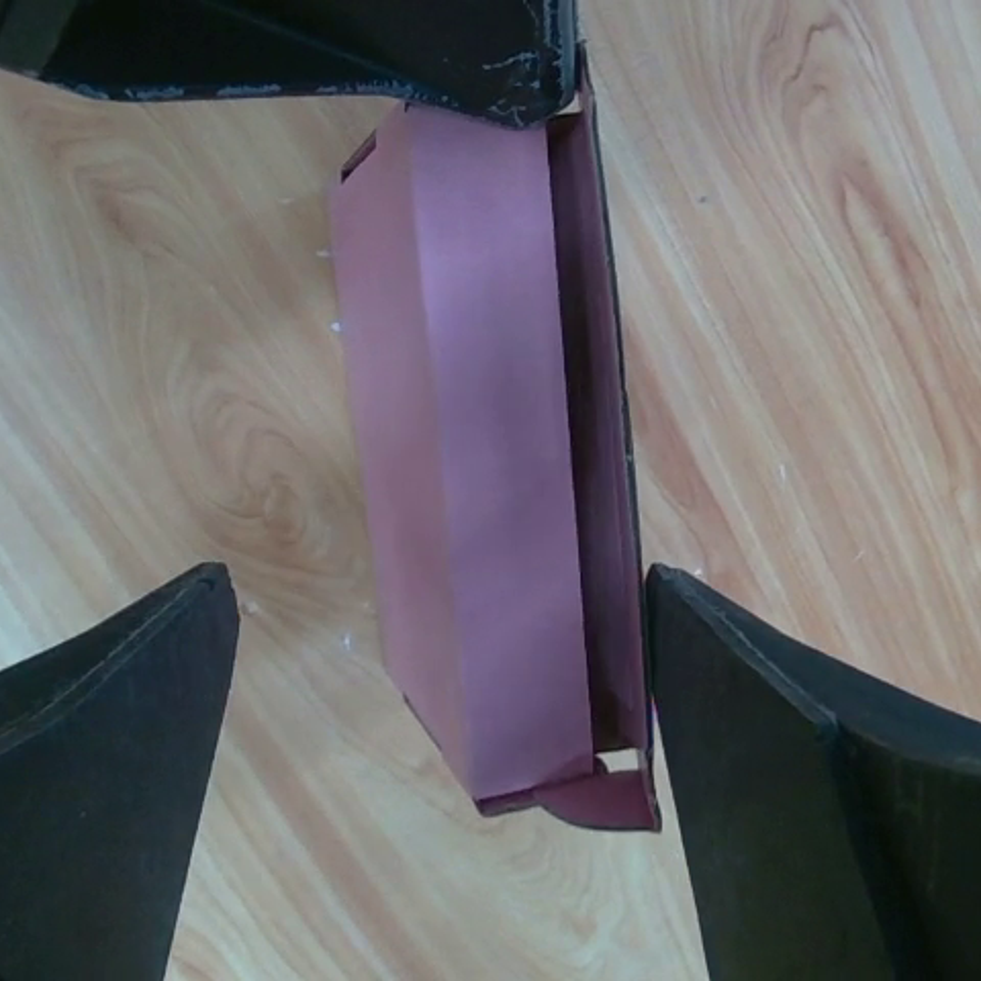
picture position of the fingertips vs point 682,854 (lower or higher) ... Higher
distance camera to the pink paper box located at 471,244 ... 14 cm
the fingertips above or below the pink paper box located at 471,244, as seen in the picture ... Below
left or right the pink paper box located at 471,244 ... Right
